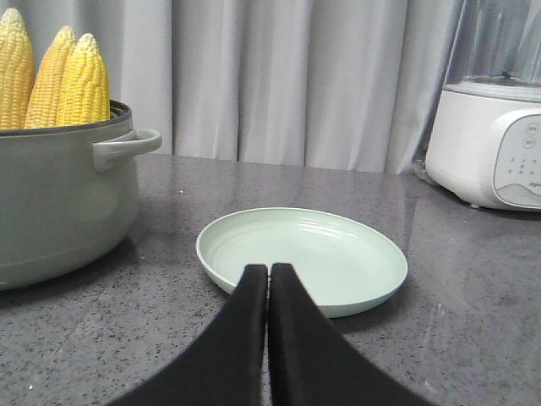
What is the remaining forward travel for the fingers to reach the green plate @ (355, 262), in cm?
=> It's 26.9 centimetres.
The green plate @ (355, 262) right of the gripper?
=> Yes
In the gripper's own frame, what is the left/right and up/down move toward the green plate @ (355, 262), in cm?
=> Shift 8.9 centimetres right and 15.1 centimetres down.
